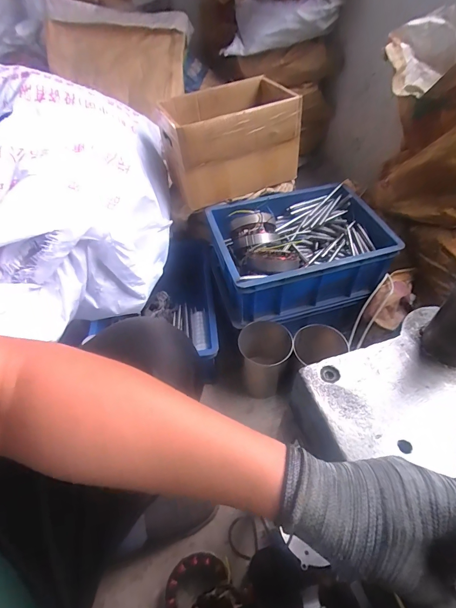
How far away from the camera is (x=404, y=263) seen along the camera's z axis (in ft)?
2.940

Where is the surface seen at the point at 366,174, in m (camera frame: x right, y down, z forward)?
(0.589, -0.548, 1.453)

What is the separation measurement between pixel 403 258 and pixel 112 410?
86.3 cm

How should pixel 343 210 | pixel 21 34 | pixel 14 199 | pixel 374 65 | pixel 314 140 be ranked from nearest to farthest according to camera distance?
1. pixel 14 199
2. pixel 343 210
3. pixel 374 65
4. pixel 21 34
5. pixel 314 140

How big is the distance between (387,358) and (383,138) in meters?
1.250

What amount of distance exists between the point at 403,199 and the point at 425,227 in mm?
94

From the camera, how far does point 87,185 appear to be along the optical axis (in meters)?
0.757

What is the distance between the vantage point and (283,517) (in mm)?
238

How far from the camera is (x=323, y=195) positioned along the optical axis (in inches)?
37.75

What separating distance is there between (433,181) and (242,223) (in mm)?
484

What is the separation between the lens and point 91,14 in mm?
1222

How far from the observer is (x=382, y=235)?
0.875 m

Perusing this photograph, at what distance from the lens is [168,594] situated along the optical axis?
0.582 m

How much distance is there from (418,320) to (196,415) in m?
0.324

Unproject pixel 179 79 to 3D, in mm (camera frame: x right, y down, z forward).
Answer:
(-178, -830, 1294)

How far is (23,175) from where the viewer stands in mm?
694

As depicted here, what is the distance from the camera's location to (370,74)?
1.204 meters

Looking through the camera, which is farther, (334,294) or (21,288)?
(334,294)

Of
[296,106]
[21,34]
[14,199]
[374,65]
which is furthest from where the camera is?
[21,34]

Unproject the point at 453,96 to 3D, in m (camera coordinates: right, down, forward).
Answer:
(0.516, -0.475, 0.785)

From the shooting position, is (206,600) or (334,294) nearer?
(206,600)

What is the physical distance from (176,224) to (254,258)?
30.5cm
